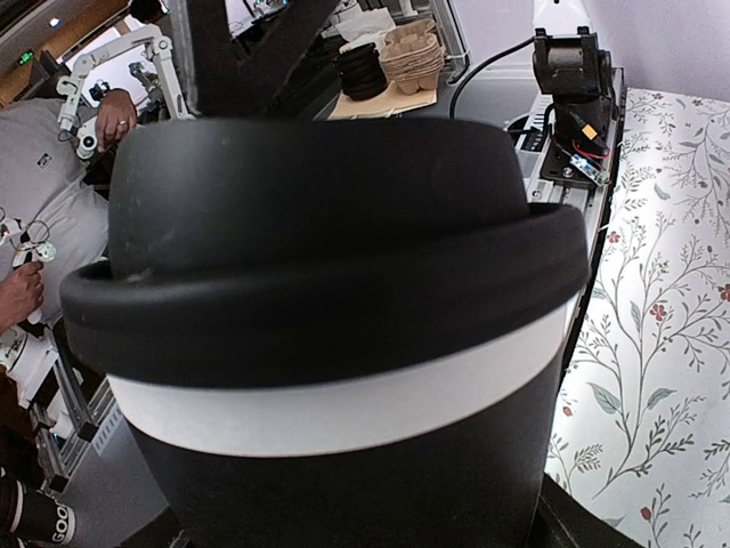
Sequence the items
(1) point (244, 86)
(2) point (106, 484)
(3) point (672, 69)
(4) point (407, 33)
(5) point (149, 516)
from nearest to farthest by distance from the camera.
(1) point (244, 86) < (5) point (149, 516) < (2) point (106, 484) < (3) point (672, 69) < (4) point (407, 33)

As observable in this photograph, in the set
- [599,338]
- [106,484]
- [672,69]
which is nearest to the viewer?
[599,338]

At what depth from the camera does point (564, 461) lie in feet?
0.781

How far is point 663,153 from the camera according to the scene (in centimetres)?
36.0

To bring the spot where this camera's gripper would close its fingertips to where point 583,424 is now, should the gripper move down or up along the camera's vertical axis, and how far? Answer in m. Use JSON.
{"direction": "down", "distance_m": 0.063}

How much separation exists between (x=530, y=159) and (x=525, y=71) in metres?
0.256

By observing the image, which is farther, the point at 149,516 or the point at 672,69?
the point at 672,69

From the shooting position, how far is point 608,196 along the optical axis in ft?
1.187

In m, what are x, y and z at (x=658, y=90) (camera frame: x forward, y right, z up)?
(0.466, 0.480, 0.297)

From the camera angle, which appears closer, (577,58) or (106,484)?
(577,58)

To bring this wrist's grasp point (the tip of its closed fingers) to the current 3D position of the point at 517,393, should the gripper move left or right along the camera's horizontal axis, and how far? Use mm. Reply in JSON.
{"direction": "right", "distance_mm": 20}

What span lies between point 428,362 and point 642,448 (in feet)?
0.942

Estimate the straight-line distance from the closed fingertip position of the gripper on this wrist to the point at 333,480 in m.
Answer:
0.054

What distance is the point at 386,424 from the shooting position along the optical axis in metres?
0.044

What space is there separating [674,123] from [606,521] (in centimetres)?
47.6

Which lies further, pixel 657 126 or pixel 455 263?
pixel 657 126

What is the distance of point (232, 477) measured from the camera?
47mm

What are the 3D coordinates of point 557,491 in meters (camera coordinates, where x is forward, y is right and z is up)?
(0.066, 0.040, -0.046)

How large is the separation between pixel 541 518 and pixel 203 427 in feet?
0.226

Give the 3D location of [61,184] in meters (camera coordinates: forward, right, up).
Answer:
(0.696, -0.711, 0.202)

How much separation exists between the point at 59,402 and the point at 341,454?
0.794m

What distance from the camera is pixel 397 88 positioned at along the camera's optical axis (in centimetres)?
68.4

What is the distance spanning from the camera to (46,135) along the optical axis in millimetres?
657

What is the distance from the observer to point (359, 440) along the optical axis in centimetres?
4.4

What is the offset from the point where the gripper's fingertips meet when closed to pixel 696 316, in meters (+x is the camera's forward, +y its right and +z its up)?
(0.155, 0.281, 0.014)

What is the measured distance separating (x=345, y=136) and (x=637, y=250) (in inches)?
14.82

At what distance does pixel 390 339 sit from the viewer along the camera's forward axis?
40 millimetres
